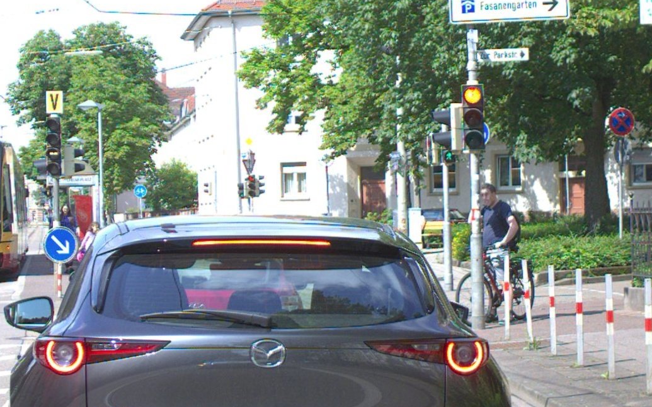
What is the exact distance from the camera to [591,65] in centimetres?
4547

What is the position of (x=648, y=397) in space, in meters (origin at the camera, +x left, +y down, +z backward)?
(-2.50, 1.50, -16.87)

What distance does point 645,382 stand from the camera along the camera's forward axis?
1824cm

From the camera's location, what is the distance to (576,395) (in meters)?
17.4

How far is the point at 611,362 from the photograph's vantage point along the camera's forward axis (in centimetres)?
2027

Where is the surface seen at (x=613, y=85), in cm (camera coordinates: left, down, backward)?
(-596, -244, -4518)

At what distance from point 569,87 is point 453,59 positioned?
10.5ft

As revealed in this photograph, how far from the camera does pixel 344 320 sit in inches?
307

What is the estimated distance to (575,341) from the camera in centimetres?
2336

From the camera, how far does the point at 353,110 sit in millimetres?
75930

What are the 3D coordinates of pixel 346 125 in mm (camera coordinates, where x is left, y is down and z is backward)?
(-734, -2747, -76490)

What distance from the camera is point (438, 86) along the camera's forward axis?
4765cm

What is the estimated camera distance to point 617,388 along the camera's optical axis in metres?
17.8
